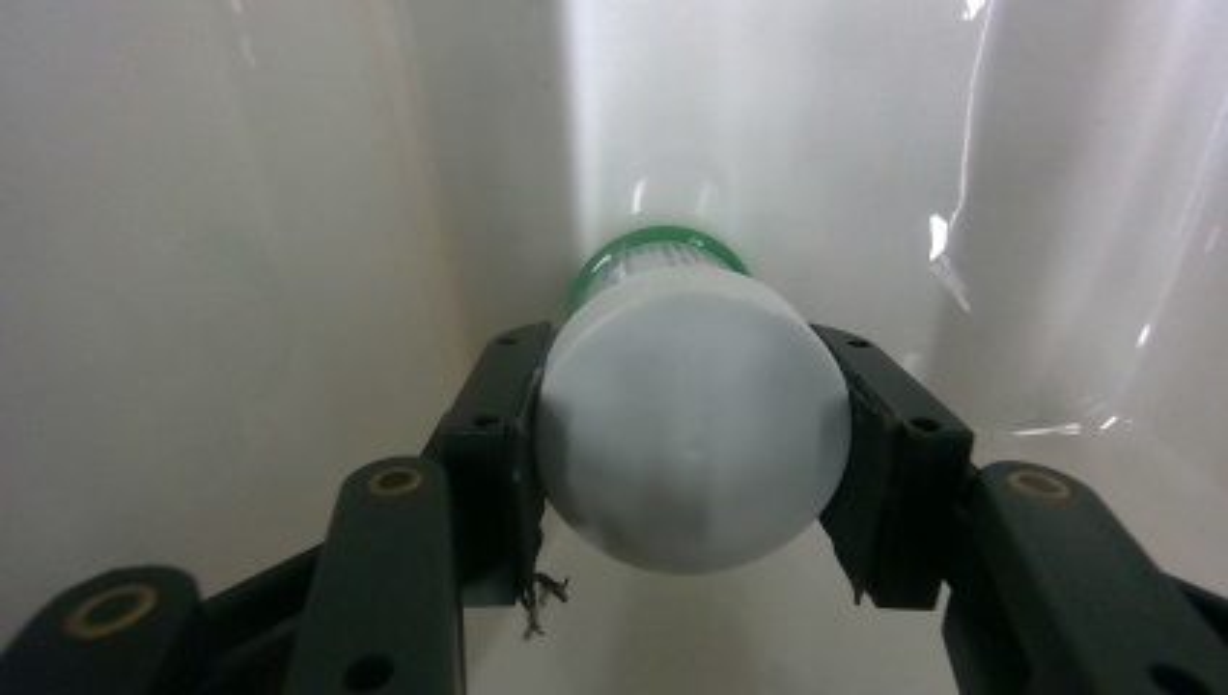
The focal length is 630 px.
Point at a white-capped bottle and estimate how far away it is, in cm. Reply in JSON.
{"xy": [693, 421], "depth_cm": 8.0}
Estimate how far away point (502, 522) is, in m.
0.07
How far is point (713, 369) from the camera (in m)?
0.08
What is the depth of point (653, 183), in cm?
12.8
